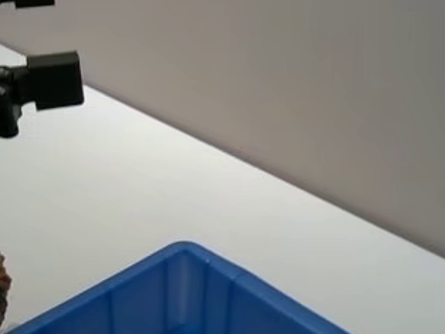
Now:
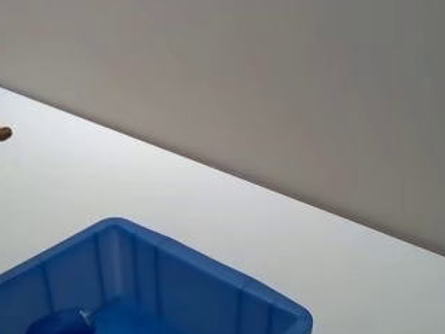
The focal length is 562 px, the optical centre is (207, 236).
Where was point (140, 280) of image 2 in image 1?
[209, 312]
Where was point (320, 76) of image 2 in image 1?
[416, 91]
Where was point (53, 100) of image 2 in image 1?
[110, 89]
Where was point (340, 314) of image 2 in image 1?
out of view
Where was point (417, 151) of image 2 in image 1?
out of view
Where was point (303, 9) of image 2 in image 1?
[405, 15]
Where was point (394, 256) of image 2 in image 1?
out of view
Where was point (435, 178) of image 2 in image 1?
out of view
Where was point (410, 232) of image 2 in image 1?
out of view
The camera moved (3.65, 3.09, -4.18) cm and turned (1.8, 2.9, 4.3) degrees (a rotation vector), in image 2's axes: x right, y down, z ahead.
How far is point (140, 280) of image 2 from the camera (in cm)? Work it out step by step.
Match in image 1: (209, 312)
Lens distortion: small
Corrected for the turn = (209, 312) rotated by (-1.8, -2.9, -4.3) degrees = (187, 331)
Disparity in y = 331 − 280 = 51 px
Pixels from centre = 331 − 236 = 95 px
Depth = (focal length × move down − pixels from centre × move ahead) ÷ disparity = (562 × 3.09 − 95 × (-4.18)) ÷ 51 = (1736.58 − (-397.1)) ÷ 51 = 2133.68 ÷ 51 = 41.8 cm
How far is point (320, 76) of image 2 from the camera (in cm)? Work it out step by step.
Match in image 1: (416, 91)
Lens distortion: small
Corrected for the turn = (416, 91) rotated by (-1.8, -2.9, -4.3) degrees = (372, 98)
Disparity in x = 372 − 320 = 52 px
Pixels from centre = 372 − 207 = 165 px
Depth = (focal length × move right − pixels from centre × move ahead) ÷ disparity = (562 × 3.65 − 165 × (-4.18)) ÷ 52 = (2051.3 − (-689.7)) ÷ 52 = 2741 ÷ 52 = 52.7 cm
